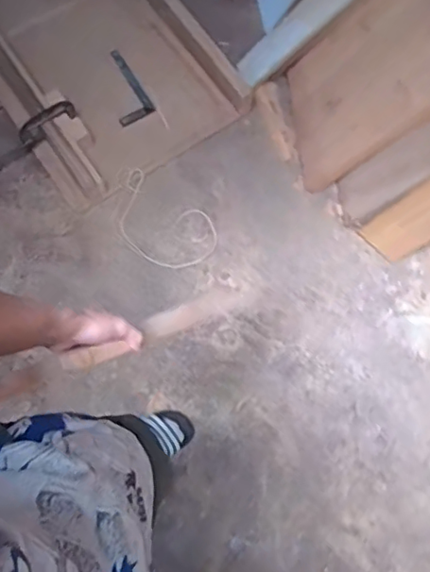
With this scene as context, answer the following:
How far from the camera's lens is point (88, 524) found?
447mm

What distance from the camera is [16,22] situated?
74.72 inches

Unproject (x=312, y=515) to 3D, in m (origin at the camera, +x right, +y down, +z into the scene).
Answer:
(0.248, 0.596, 1.494)

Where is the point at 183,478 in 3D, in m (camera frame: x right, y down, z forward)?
(-0.086, 0.502, 1.487)

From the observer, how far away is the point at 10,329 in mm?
508

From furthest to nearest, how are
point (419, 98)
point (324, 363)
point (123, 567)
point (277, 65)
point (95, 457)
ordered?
1. point (277, 65)
2. point (324, 363)
3. point (419, 98)
4. point (95, 457)
5. point (123, 567)

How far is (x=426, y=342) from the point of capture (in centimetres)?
165.3

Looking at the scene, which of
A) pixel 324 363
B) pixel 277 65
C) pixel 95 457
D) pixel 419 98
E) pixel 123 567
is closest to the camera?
pixel 123 567

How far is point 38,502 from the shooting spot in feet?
1.385

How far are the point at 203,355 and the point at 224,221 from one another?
41.8 cm

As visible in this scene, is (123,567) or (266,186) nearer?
(123,567)

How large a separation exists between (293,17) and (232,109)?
32.6 cm

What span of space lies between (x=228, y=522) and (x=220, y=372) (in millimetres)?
382

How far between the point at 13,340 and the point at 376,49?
1388 mm

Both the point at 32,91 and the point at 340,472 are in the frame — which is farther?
the point at 32,91

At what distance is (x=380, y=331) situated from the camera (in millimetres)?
1643

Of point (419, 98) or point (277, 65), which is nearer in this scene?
point (419, 98)

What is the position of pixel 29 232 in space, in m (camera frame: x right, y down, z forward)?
(-0.548, -0.159, 1.624)

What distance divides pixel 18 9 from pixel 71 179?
753 mm

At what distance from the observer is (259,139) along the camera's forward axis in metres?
1.764

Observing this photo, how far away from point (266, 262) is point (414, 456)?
0.658m

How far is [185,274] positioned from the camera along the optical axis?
161.2 cm

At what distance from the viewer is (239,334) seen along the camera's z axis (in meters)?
1.578
